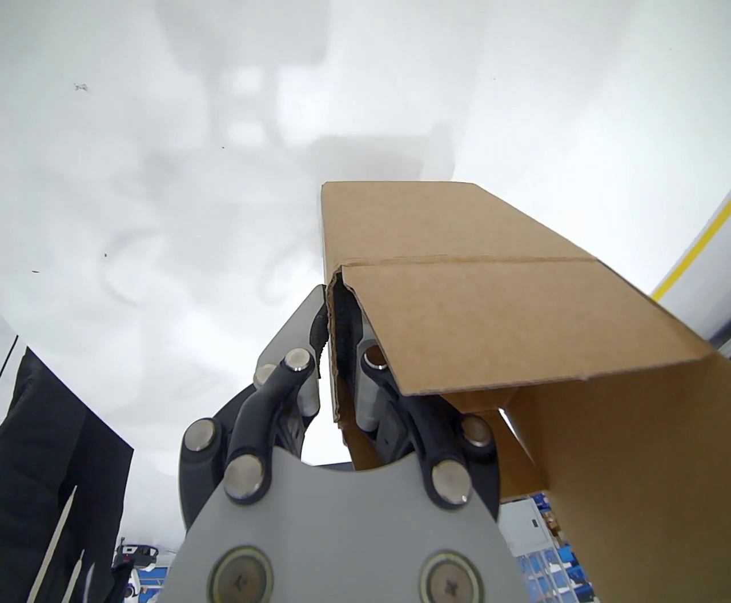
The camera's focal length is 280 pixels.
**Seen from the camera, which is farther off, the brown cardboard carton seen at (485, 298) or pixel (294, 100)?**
pixel (294, 100)

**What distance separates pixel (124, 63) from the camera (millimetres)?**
113

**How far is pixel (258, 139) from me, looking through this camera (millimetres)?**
143

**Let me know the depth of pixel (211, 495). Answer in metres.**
0.061

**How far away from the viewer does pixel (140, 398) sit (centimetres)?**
27.7

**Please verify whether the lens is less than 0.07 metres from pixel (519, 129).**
nope

